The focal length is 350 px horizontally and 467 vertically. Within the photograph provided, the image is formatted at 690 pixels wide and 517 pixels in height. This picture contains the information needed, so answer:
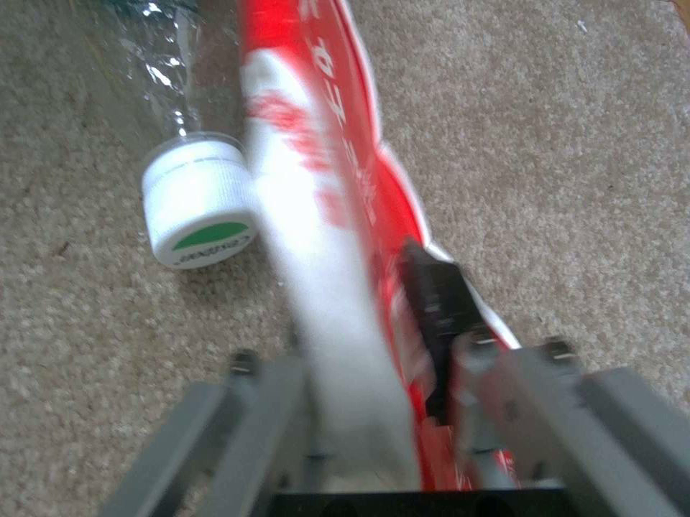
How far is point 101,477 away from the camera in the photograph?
0.393 feet

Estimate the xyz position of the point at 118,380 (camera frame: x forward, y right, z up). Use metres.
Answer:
(0.128, -0.083, -0.034)

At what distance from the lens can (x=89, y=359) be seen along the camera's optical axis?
0.128 metres

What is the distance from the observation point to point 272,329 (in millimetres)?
146

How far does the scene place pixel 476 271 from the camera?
0.591 ft

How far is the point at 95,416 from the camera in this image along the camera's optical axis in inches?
4.87

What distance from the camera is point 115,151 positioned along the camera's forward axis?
0.150 metres

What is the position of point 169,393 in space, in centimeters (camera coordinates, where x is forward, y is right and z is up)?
(13.1, -6.6, -3.8)

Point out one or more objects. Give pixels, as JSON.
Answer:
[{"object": "clear bottle", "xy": [193, 187]}]

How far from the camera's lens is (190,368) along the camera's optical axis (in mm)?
135

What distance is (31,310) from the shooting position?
0.127 m
